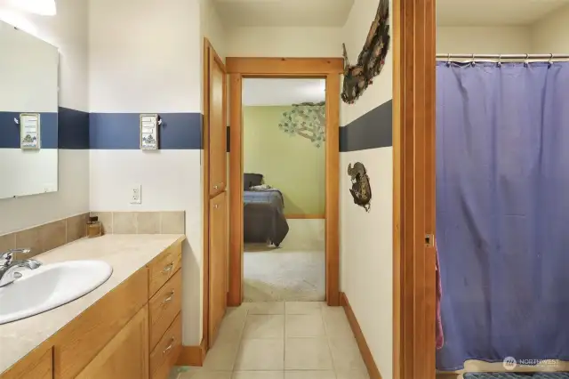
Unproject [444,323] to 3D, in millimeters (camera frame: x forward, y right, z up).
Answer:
(1914, 994, -829)

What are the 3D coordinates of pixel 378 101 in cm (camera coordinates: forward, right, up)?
(178, 54, 50)

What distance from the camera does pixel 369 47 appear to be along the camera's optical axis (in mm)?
1910

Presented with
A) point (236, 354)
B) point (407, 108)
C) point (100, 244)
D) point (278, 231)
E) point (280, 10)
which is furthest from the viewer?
point (278, 231)

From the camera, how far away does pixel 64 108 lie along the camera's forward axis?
1.75m

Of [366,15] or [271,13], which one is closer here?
[366,15]

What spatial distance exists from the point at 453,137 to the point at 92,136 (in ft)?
7.44

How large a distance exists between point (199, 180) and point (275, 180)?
507cm

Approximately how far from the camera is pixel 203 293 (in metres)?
2.06

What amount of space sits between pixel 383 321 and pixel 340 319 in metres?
1.04

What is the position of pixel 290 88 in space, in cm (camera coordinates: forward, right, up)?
(542, 10, 177)

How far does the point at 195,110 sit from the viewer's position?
6.48 feet

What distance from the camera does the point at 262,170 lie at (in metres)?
7.06

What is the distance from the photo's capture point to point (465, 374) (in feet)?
6.32

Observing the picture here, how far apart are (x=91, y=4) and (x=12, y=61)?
786 mm

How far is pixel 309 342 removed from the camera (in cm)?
229

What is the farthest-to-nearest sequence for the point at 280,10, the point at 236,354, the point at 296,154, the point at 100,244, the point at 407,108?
the point at 296,154
the point at 280,10
the point at 236,354
the point at 100,244
the point at 407,108

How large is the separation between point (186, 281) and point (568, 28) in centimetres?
345

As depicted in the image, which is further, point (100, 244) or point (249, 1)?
point (249, 1)

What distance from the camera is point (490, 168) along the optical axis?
1.90 metres

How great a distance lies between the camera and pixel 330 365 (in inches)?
80.0

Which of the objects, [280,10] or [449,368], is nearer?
[449,368]

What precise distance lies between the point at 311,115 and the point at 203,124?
5190 mm
